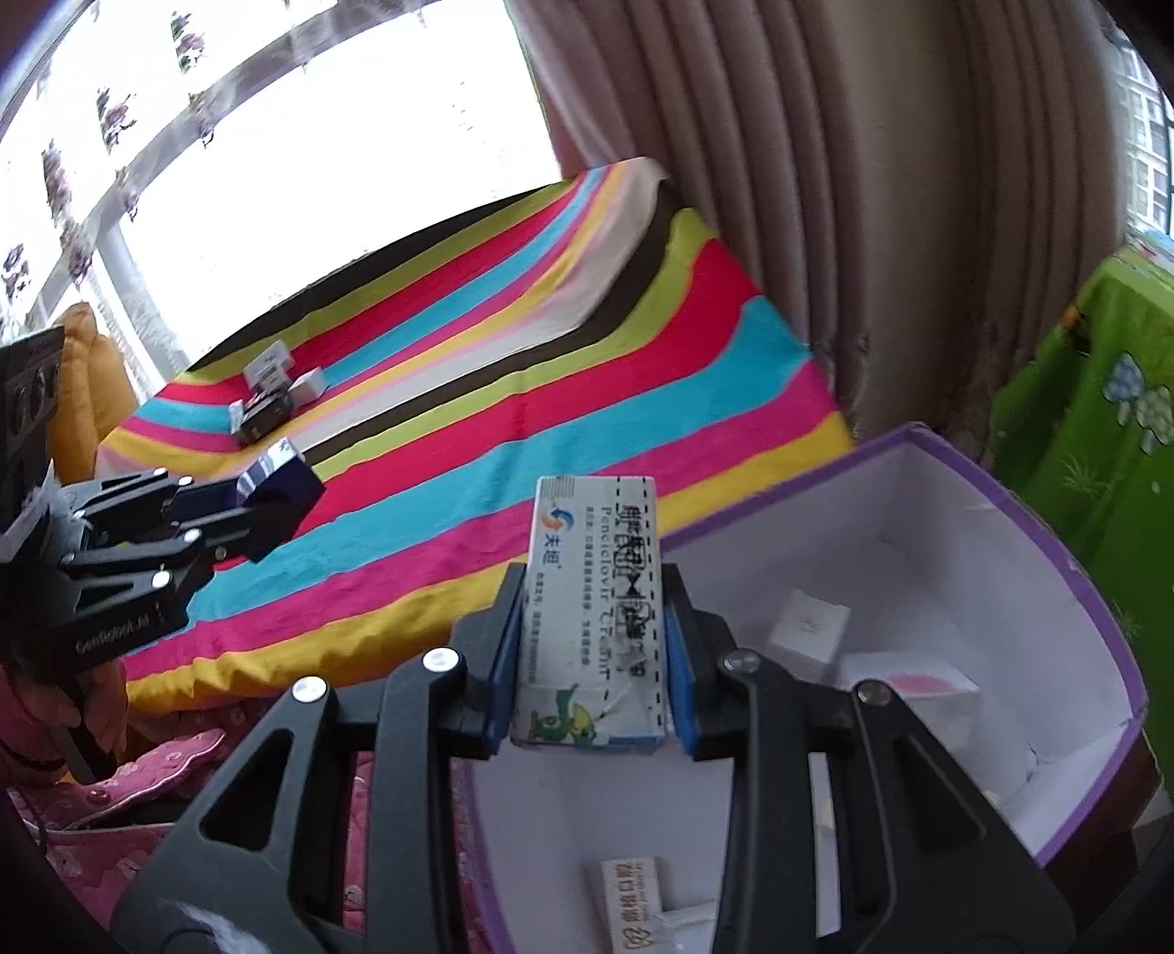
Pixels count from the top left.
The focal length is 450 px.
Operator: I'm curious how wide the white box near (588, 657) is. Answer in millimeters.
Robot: 33
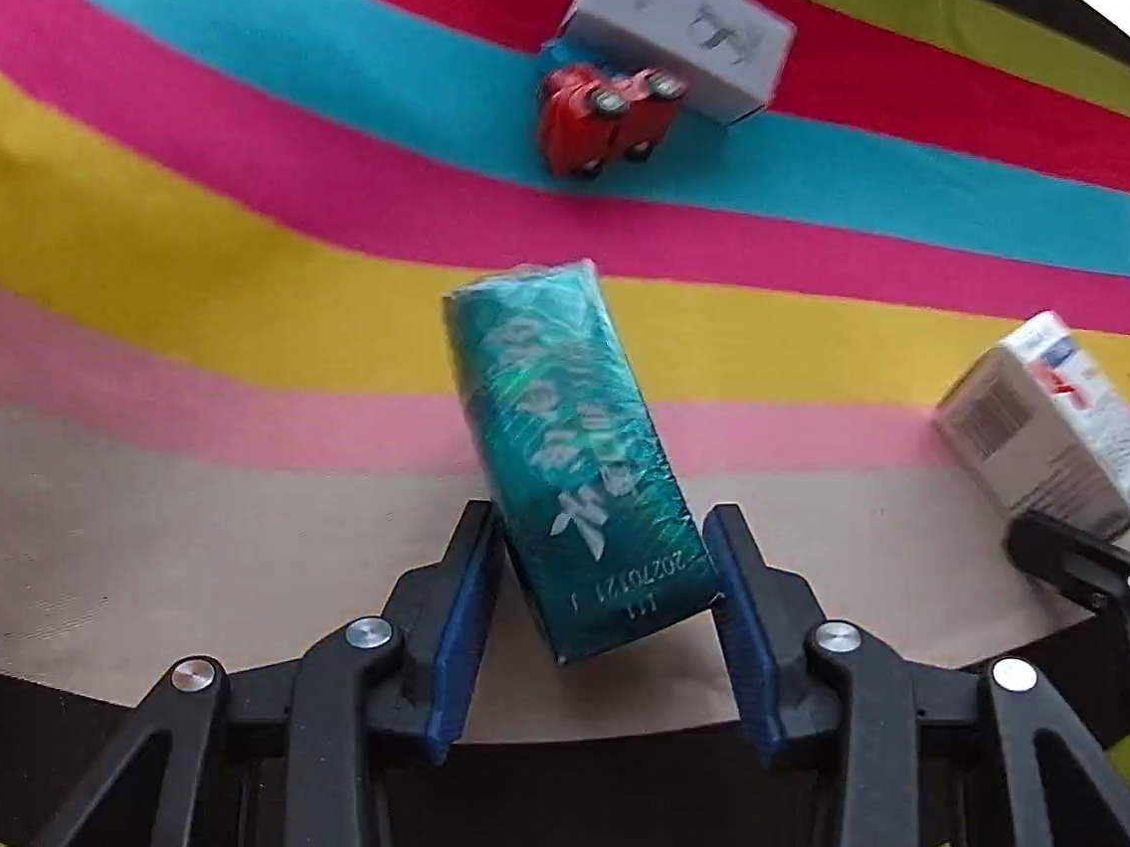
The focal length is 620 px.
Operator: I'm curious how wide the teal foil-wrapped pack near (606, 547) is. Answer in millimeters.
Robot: 28
